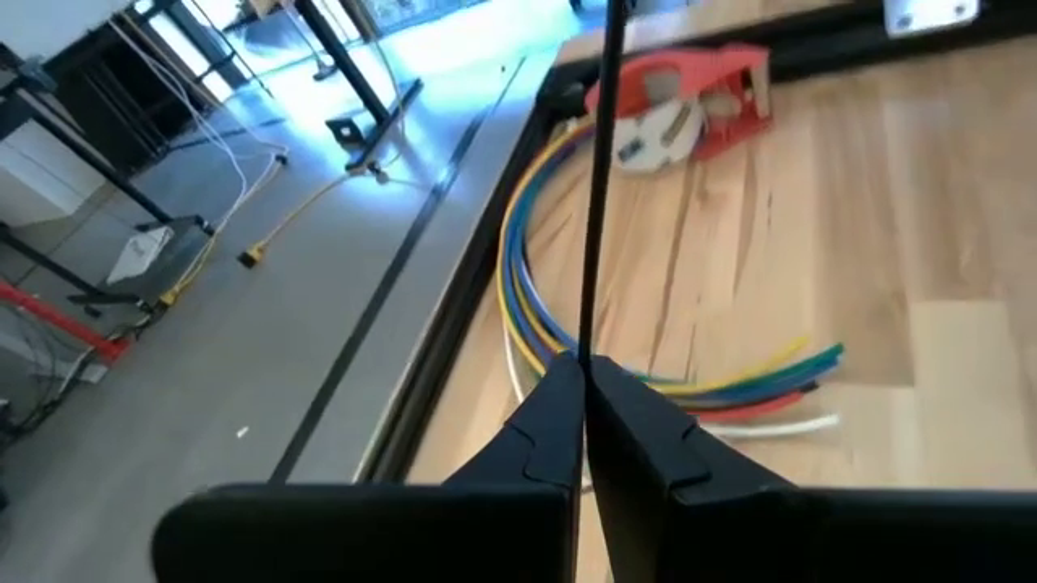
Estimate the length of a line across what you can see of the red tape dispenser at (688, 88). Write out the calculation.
True size ≈ 8.2 cm
Edges: (686, 50), (694, 157)
Size in the image = √((694 - 686)² + (157 - 50)²) = 107 px
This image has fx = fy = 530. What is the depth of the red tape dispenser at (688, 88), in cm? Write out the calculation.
Depth = focal length × true size / size in the image = 530 × 8.2 / 107 = 40.6 cm
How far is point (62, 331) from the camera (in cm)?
255.2
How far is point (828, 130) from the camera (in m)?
0.378
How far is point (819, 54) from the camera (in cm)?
40.8
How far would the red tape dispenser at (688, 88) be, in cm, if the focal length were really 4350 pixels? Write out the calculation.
Depth = focal length × true size / size in the image = 4350 × 8.2 / 107 = 333.4 cm
